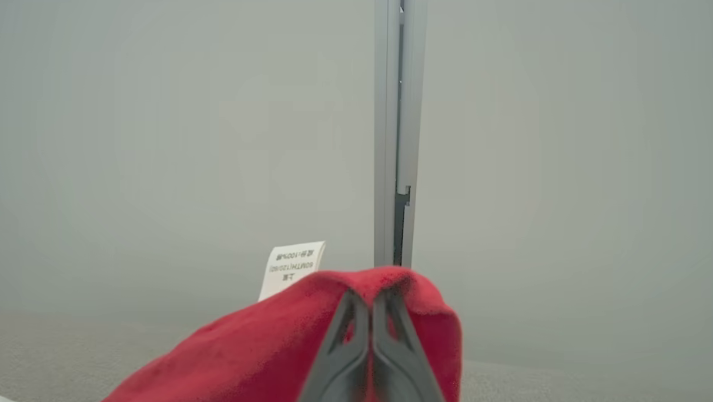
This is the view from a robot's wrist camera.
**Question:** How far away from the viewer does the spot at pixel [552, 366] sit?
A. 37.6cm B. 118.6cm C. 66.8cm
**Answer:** C

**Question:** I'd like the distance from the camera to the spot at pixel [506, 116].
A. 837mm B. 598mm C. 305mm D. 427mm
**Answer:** B

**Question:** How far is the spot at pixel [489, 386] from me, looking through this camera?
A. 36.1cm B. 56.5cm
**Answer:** A

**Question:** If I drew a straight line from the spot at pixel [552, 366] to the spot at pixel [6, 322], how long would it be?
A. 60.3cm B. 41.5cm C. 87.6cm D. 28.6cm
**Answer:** C

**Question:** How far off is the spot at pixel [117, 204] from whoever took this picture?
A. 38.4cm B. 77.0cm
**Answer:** B

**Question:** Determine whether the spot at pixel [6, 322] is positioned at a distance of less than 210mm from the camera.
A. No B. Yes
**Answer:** A

